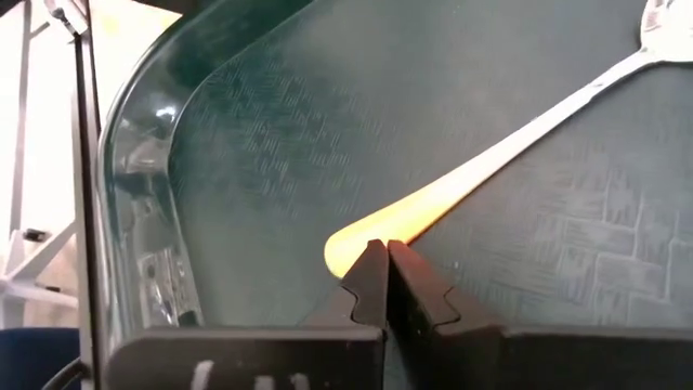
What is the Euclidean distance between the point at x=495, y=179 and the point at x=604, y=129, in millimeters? About 33mm.
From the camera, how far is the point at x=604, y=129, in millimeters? About 101mm.
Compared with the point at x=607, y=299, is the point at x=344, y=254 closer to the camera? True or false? False.
